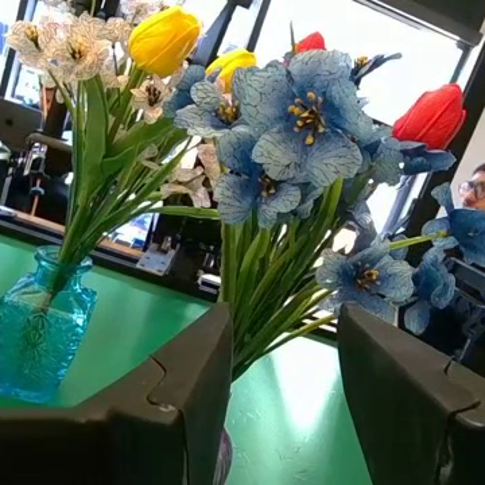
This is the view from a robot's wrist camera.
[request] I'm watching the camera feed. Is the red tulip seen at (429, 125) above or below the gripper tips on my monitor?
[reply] In the image, the red tulip seen at (429, 125) is above the gripper tips.
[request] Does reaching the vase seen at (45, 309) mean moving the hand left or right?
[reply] left
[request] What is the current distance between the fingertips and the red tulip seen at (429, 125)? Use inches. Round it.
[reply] About 7in from the red tulip seen at (429, 125).
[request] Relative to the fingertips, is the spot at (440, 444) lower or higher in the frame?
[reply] In the frame, the spot at (440, 444) appears lower than the fingertips.
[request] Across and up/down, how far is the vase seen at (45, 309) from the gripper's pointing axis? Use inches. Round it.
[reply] Move the gripper 6in to the left and 4in down.
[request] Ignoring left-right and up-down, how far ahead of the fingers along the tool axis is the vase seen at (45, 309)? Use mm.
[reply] Something like 205mm.
